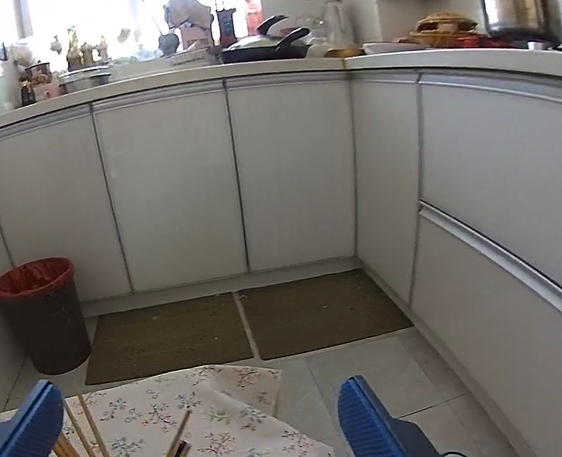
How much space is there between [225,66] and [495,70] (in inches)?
29.83

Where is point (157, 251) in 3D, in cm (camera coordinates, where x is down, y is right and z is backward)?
(7.2, -40.5, -124.7)

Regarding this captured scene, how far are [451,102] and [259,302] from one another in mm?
898

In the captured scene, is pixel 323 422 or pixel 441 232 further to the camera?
pixel 441 232

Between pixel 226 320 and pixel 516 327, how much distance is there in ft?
2.89

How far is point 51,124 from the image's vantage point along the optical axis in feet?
3.32

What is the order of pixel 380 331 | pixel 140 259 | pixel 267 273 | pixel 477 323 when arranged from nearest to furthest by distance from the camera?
pixel 477 323, pixel 380 331, pixel 140 259, pixel 267 273

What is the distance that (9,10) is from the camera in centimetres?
125.7

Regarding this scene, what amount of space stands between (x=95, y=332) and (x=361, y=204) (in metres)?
1.01

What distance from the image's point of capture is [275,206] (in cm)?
130.5

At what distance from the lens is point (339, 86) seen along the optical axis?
4.009ft

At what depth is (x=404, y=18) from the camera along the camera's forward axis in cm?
141.0

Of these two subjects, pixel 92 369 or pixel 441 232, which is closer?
pixel 441 232

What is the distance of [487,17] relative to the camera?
805 mm

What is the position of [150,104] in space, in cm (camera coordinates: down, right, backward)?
(-37.8, -37.1, -108.4)

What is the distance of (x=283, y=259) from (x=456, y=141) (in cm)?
77.0

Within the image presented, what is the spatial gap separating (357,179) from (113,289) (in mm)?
921

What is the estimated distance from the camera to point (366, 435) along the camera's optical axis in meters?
0.09

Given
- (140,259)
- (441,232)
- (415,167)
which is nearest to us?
(441,232)

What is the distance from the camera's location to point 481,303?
2.563 feet

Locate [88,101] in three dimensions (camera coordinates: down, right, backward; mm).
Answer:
(-393, -542, -1015)

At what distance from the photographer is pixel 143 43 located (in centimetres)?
155.5

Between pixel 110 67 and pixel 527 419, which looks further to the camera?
pixel 110 67
